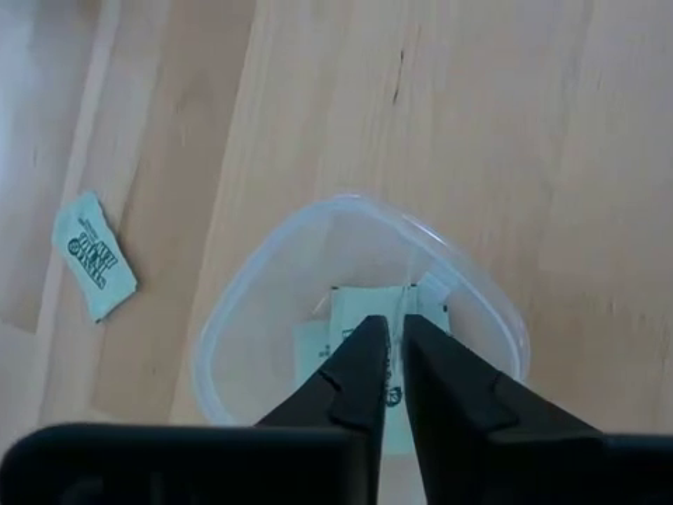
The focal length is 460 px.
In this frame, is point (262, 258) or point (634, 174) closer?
point (634, 174)

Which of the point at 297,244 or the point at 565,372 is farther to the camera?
the point at 297,244

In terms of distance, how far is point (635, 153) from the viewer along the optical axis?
15.8 cm

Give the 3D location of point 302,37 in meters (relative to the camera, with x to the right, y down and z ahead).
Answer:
(-0.015, -0.095, 0.201)

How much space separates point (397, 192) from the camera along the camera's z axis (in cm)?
18.2

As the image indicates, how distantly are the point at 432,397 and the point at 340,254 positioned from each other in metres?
0.115

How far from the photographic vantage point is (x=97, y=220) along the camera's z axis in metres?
0.226

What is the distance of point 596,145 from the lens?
0.530ft

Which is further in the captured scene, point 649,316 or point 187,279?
point 187,279

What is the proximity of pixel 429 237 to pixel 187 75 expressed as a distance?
0.141m

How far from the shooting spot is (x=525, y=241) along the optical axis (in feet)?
0.544

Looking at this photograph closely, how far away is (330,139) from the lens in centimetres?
19.3

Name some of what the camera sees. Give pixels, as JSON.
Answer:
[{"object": "clear plastic bin", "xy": [222, 316]}]

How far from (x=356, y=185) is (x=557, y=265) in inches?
3.22

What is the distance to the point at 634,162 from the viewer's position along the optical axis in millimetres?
158

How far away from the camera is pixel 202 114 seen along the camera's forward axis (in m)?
0.214

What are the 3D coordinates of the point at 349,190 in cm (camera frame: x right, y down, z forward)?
(0.5, -2.6, 18.8)

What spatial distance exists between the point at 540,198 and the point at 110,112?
20.8cm
